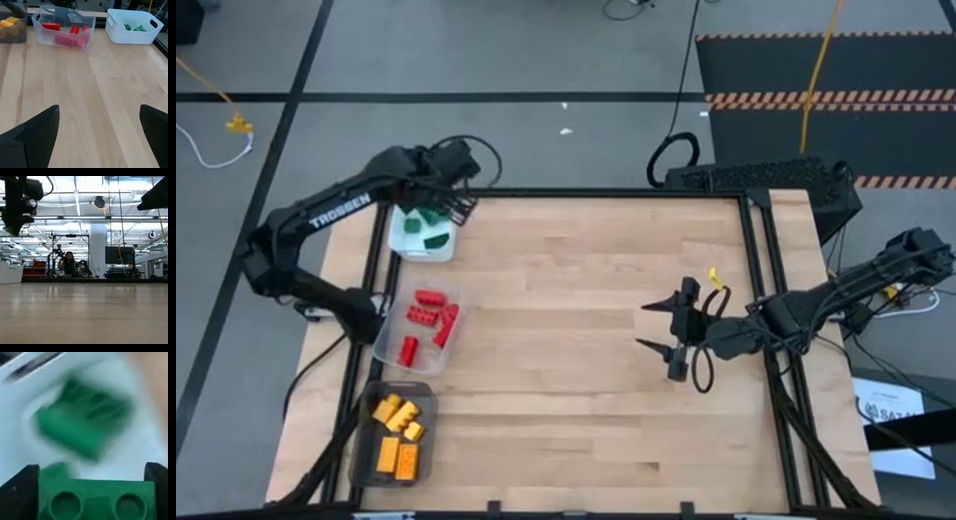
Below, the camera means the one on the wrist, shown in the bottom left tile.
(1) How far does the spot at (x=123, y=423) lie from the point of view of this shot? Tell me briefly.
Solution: It's roughly 11.9 inches from the lens.
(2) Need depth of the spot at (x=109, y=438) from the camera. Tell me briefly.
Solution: Around 11.9 inches.
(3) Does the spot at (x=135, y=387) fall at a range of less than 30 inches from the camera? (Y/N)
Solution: Y
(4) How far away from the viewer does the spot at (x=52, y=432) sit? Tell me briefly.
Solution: That's 12.2 inches.
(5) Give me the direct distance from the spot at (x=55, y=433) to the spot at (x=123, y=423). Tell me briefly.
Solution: Just about 2.4 inches.
